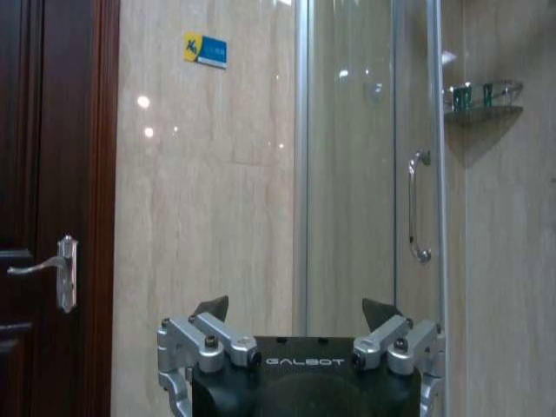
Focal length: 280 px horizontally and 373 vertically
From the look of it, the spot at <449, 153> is 49.0 inches from the camera.
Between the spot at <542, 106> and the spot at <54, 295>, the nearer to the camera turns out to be the spot at <54, 295>.
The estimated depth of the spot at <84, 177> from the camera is 28.9 inches.
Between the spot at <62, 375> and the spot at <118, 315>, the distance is 8.4 inches.
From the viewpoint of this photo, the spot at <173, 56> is 31.1 inches away.
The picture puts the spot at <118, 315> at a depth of 28.1 inches.
